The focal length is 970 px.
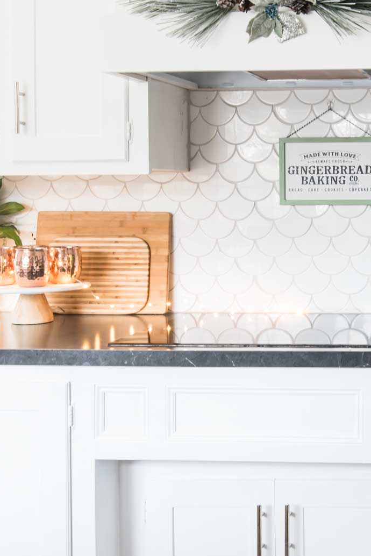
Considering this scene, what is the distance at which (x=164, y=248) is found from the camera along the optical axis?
10.2 ft

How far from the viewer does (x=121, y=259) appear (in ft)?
10.2

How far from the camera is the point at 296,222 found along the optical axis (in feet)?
10.1

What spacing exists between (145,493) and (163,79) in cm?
114

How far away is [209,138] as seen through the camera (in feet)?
10.2

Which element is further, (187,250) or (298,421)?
(187,250)

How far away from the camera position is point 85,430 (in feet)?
7.96

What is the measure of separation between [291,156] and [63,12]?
0.80m

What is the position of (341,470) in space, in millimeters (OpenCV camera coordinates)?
(391, 480, 2398)

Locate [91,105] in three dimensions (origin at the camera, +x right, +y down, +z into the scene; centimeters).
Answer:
(-26, -48, 277)

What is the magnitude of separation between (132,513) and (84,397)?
0.35m

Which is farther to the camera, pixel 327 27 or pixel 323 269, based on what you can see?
pixel 323 269

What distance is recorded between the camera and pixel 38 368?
2.43 meters

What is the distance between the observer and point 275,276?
10.1 ft

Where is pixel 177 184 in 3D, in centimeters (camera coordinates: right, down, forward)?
(-3, -30, 313)

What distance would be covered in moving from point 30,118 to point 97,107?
20 centimetres

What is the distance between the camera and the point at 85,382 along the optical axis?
242 cm

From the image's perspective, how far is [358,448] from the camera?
7.64ft

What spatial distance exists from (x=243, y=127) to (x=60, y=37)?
0.64 metres

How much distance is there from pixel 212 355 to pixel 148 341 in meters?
0.26
